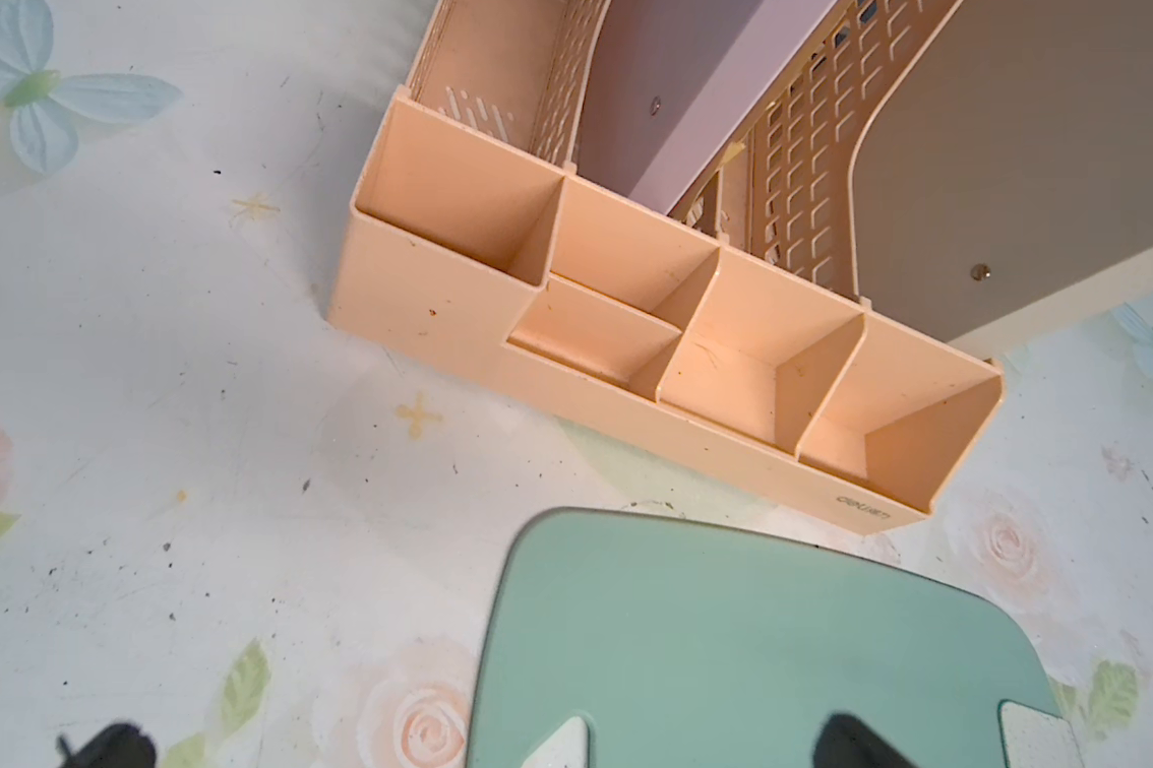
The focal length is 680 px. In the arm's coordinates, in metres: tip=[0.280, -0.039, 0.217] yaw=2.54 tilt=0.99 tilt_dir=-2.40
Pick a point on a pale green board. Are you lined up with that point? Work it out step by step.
Pale green board: at (702, 636)
Spot straight below the gripper: (305, 731)
Error right in the image: about 0.186 m
Error up in the image: about 0.038 m
Image right, in the arm's axes = (cos(yaw), sin(yaw)) = (cos(2.54), sin(2.54)) = (-0.824, 0.566)
Image up, in the arm's axes = (-sin(yaw), cos(yaw)) = (-0.566, -0.824)
Move = error right * image right + error up * image up = 0.186 * (-0.824, 0.566) + 0.038 * (-0.566, -0.824) = (-0.175, 0.074) m
New position = tip + move = (0.280, -0.039) + (-0.175, 0.074) = (0.105, 0.035) m
Length of the move = sqrt((-0.175)^2 + 0.074^2) = 0.190 m
Lined up (within 0.02 m)? 0.190 >= 0.02, so no
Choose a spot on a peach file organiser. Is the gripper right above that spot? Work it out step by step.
Peach file organiser: at (580, 302)
Spot straight below the gripper: (305, 731)
Error right in the image: about 0.099 m
Error up in the image: about 0.166 m
Image right, in the arm's axes = (cos(yaw), sin(yaw)) = (cos(2.54), sin(2.54)) = (-0.824, 0.566)
Image up, in the arm's axes = (-sin(yaw), cos(yaw)) = (-0.566, -0.824)
Move = error right * image right + error up * image up = 0.099 * (-0.824, 0.566) + 0.166 * (-0.566, -0.824) = (-0.176, -0.081) m
New position = tip + move = (0.280, -0.039) + (-0.176, -0.081) = (0.104, -0.120) m
Length of the move = sqrt((-0.176)^2 + (-0.081)^2) = 0.194 m
Lined up (within 0.02 m)? 0.194 >= 0.02, so no
